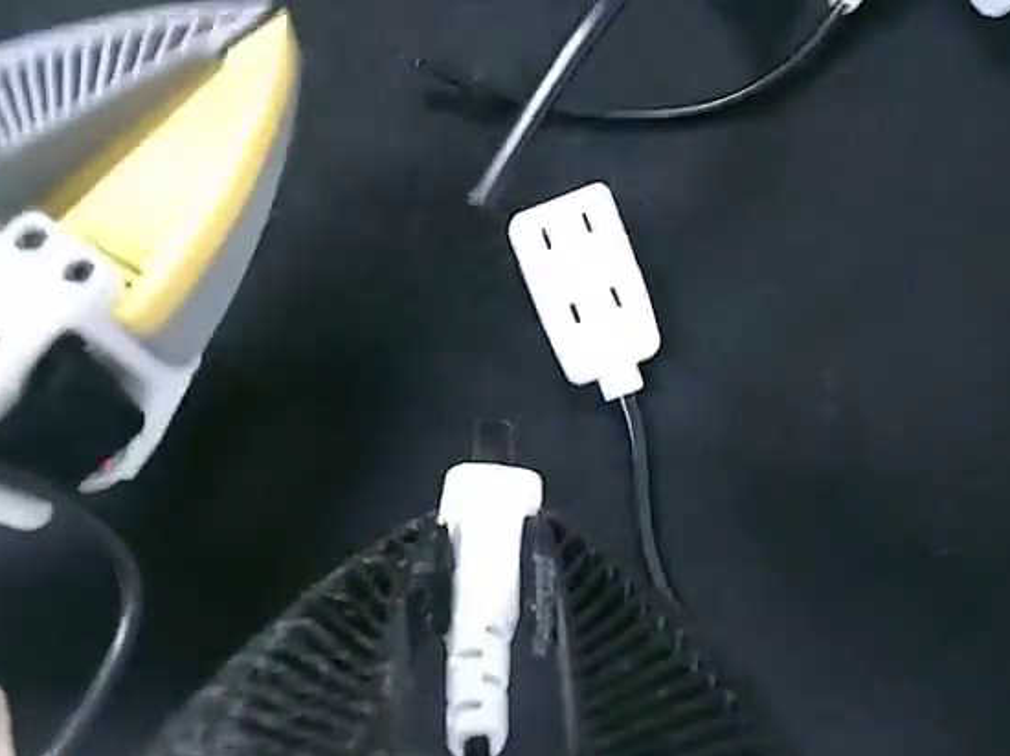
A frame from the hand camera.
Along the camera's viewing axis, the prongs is 14.9 cm out.
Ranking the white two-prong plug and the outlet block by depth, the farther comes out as the outlet block.
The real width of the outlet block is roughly 2.9 cm.
